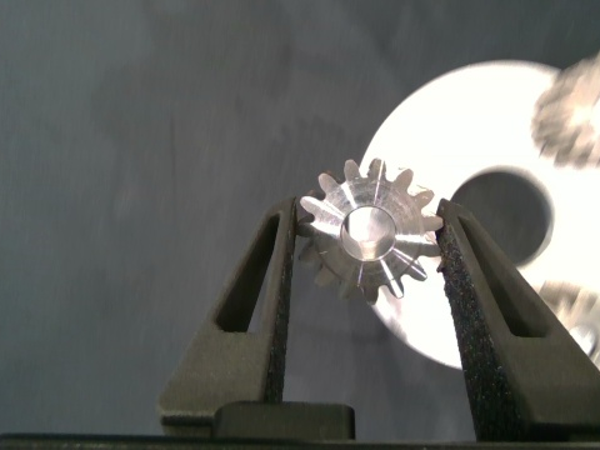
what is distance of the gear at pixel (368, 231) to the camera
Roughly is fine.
4 inches.
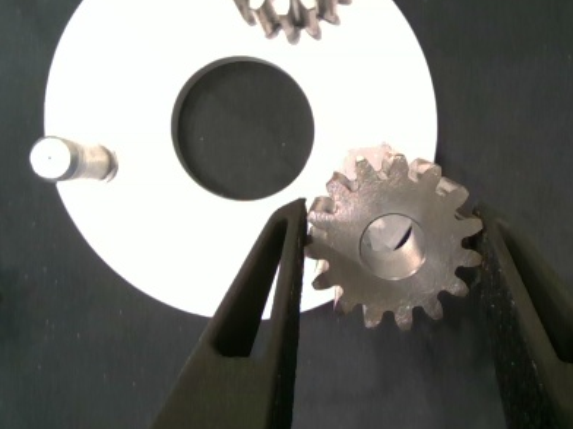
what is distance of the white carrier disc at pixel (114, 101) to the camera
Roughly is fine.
7 inches.
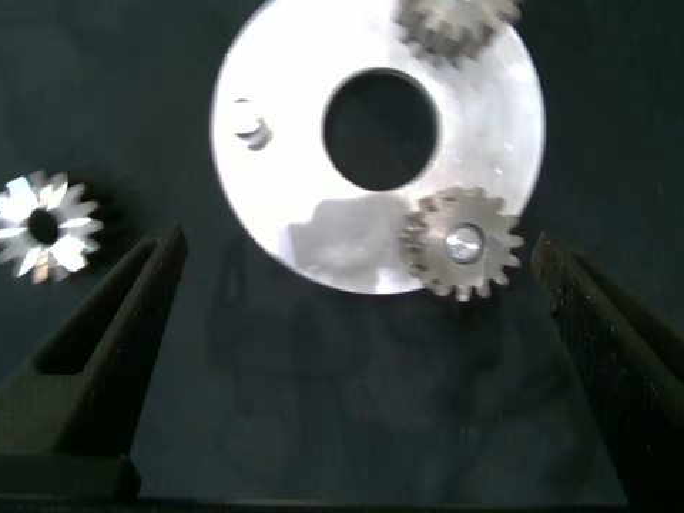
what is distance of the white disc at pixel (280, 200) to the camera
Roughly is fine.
8 inches.
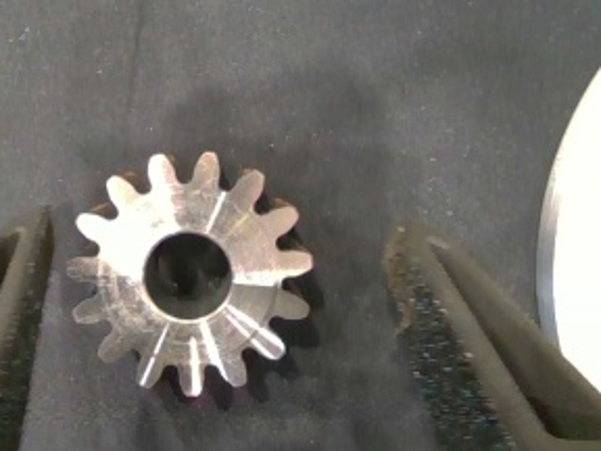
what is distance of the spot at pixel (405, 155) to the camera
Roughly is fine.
6 inches.
